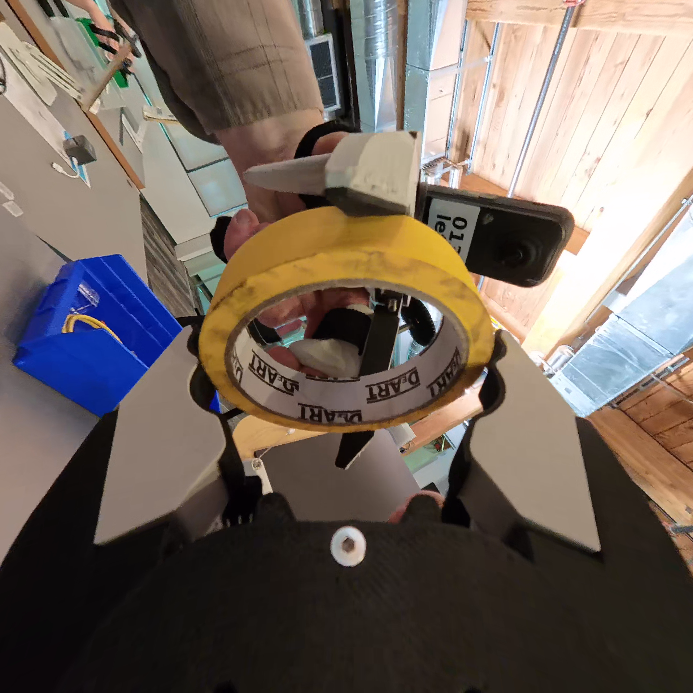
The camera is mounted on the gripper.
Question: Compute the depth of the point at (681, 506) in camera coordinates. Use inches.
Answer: 87.2 inches from the camera.

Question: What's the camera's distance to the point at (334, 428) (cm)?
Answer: Looks like 13.3 centimeters.

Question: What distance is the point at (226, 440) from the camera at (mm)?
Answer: Its depth is about 72 millimeters.

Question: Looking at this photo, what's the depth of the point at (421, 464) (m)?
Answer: Its depth is about 3.953 meters.

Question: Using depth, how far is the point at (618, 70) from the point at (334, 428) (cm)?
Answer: I'd say 285.9 centimeters.

